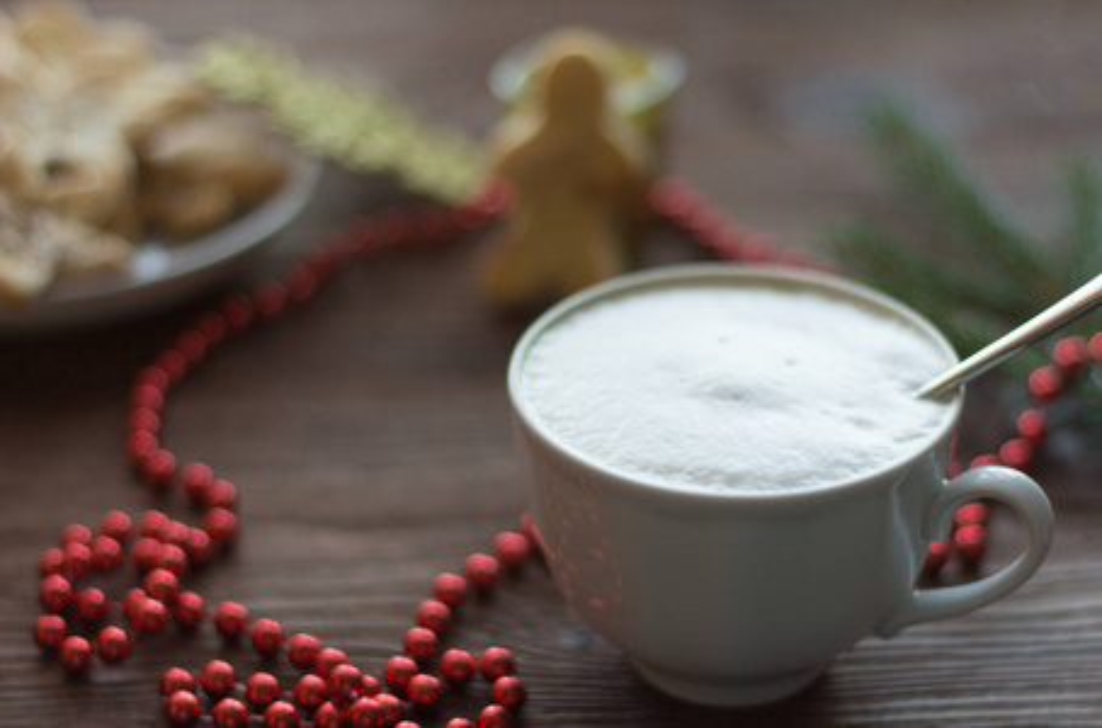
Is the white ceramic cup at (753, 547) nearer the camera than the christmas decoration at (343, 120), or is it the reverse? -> The white ceramic cup
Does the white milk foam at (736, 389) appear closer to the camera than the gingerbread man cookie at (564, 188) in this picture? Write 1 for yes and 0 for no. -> 1
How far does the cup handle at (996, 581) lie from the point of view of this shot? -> Approx. 41.0 centimeters
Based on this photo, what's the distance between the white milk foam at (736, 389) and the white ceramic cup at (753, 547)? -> Approx. 3.9 centimeters
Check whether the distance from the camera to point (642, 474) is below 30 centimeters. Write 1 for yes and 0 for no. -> 0
